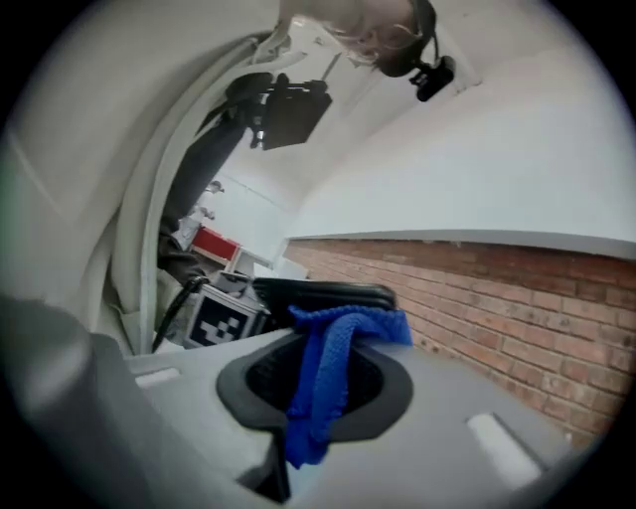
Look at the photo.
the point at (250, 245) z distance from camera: 3529 mm
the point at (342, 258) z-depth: 1377 mm
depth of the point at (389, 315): 87 mm
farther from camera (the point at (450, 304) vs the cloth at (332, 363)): the point at (450, 304)
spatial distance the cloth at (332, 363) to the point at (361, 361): 17 mm
